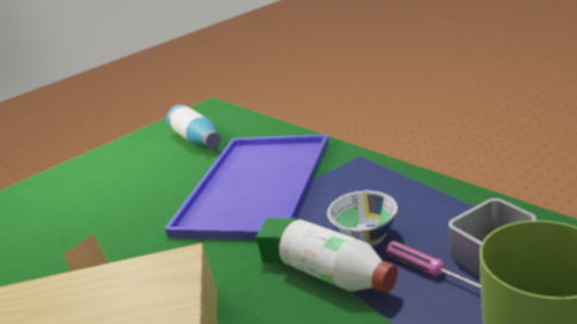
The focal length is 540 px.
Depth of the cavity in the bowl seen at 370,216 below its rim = 4 cm
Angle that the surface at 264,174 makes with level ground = 0°
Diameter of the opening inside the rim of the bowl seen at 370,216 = 8 cm
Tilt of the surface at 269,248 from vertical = 0°
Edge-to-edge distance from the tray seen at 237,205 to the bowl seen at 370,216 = 6 cm
